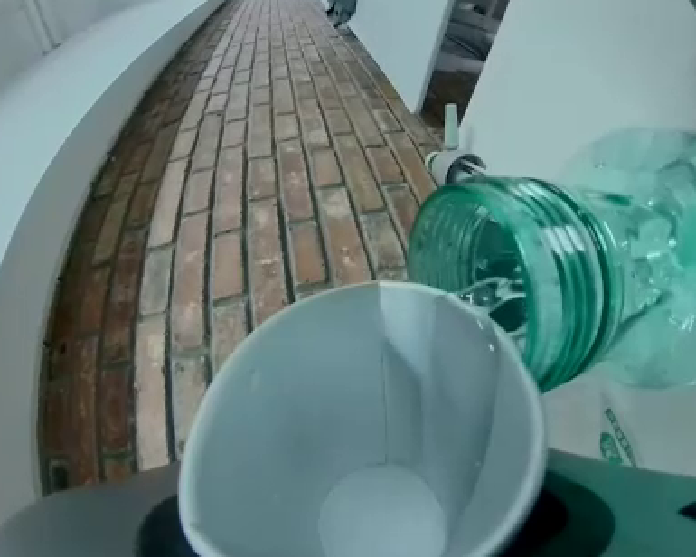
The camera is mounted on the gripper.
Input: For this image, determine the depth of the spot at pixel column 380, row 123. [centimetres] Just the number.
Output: 59.2
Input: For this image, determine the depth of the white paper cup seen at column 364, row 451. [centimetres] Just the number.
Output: 9.8
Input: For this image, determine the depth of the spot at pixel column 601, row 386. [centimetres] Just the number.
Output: 18.2
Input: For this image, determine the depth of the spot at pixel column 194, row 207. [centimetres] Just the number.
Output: 44.3
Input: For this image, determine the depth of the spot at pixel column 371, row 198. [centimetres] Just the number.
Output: 46.2
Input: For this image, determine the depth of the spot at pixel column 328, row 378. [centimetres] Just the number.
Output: 9.6
